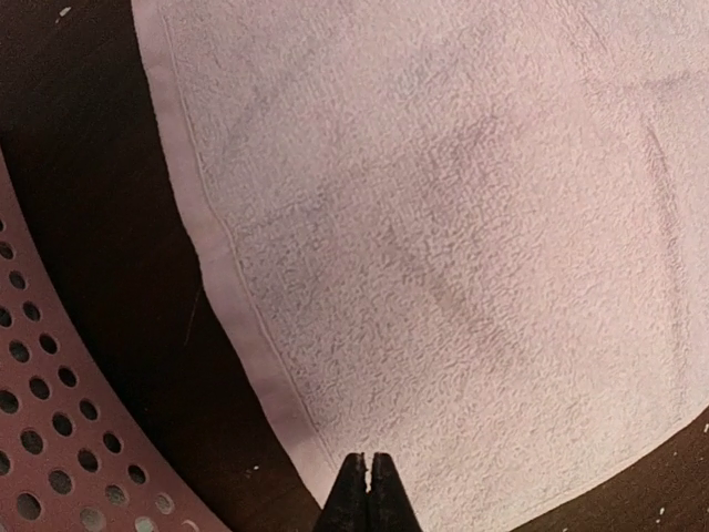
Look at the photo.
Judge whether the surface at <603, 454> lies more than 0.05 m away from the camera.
yes
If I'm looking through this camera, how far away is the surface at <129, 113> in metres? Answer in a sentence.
Relative to the camera, the surface at <129, 113> sits at a depth of 0.122 m.
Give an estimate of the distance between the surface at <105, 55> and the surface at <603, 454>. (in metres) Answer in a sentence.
The vector from the surface at <105, 55> to the surface at <603, 454> has a length of 0.281 m.
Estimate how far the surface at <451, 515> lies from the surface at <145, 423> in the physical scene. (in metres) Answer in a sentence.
Going straight from the surface at <145, 423> to the surface at <451, 515> covers 0.132 m.
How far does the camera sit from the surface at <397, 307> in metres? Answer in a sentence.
From the viewpoint of this photo, the surface at <397, 307> is 0.123 m away.
